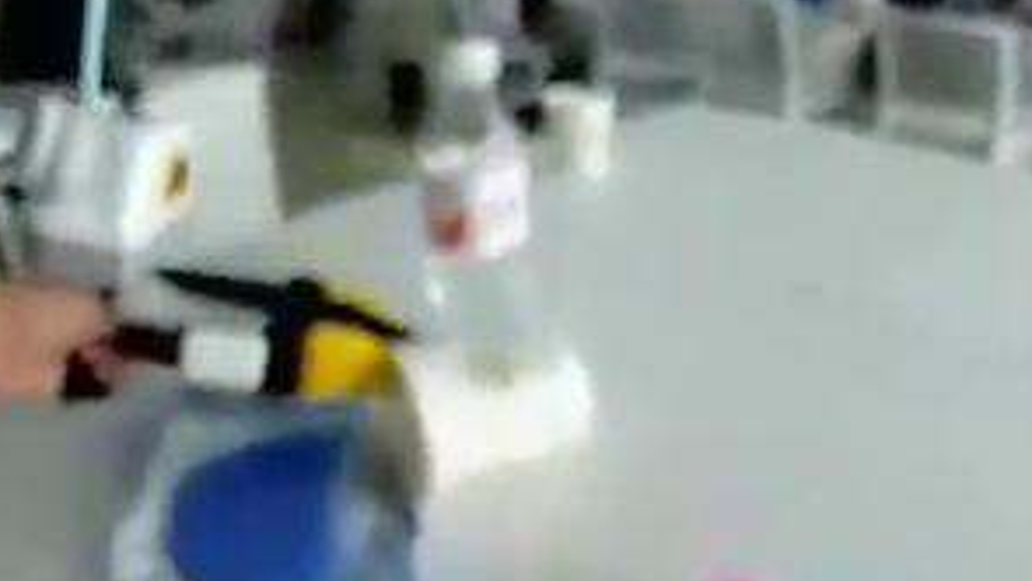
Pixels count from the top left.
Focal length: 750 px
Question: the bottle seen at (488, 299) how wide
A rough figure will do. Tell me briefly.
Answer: Around 58 mm across.

